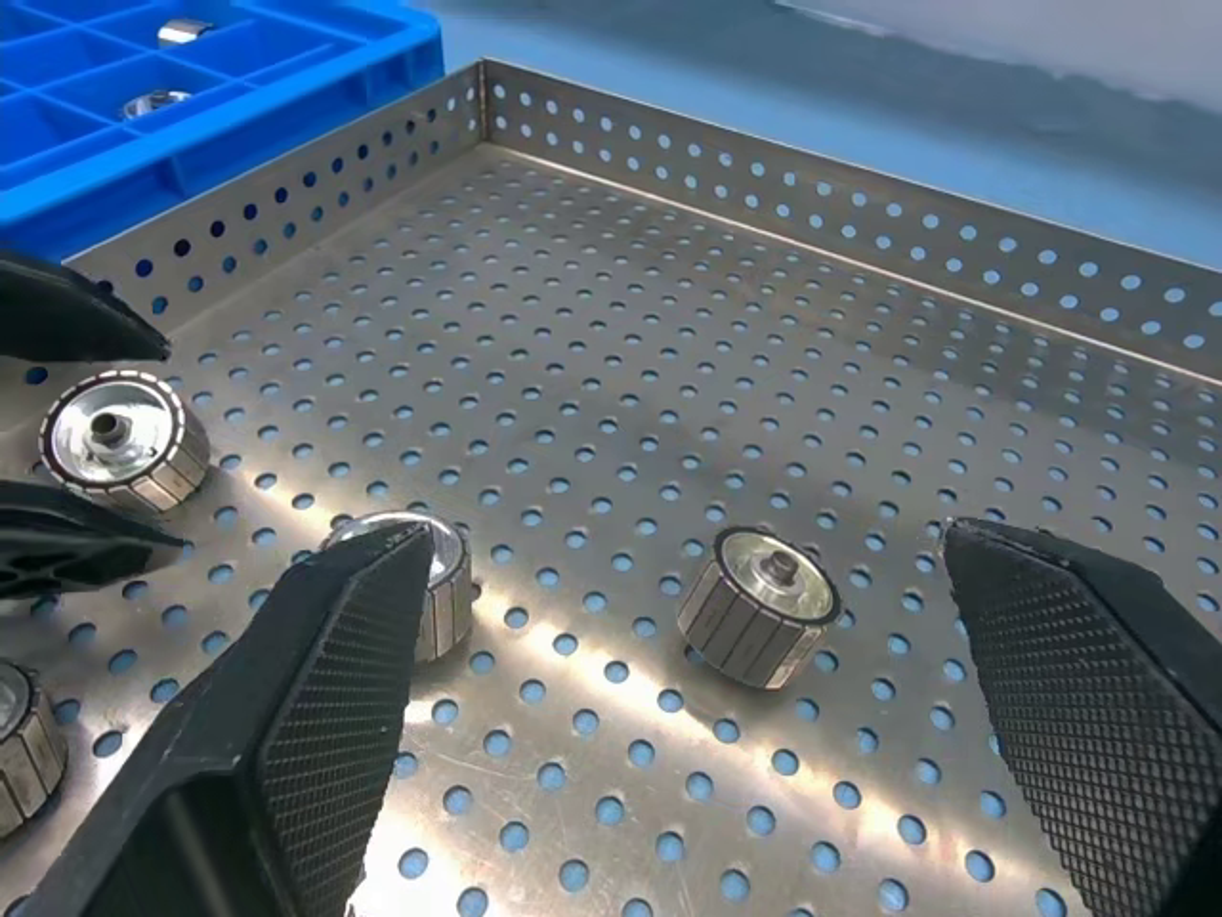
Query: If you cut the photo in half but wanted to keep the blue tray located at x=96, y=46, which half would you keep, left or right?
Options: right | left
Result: left
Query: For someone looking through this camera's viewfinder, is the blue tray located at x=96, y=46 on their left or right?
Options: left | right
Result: left
